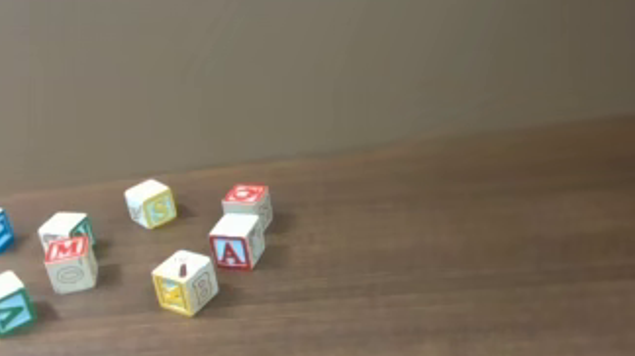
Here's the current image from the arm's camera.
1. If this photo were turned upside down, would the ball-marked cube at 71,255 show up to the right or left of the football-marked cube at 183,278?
Right.
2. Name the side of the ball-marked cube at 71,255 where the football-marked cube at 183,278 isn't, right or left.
Left.
